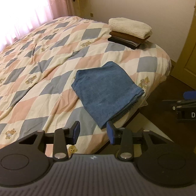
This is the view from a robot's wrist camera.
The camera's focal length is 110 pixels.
Estimate the camera's range to the checked teddy-bear quilt at (35, 75).
Options: 0.396 meters | 0.609 meters
-> 0.609 meters
How far from the camera would you say the spot at (63, 188) is?
Options: 0.007 meters | 0.035 meters | 0.012 meters | 0.021 meters
-> 0.035 meters
Please report the distance between the lens and the spot at (102, 50).
Options: 0.686 meters | 0.220 meters | 0.389 meters
-> 0.686 meters
farther from camera: the folded blue towel at (106, 93) or the spot at (108, 15)?
Options: the spot at (108, 15) | the folded blue towel at (106, 93)
-> the spot at (108, 15)
From this vantage point, how far off is the spot at (62, 4)?
Options: 2.713 meters | 1.459 meters
-> 1.459 meters
From this vantage point, how far off is the spot at (24, 50)?
Options: 0.815 meters | 1.504 meters | 0.442 meters | 2.776 meters
-> 0.815 meters
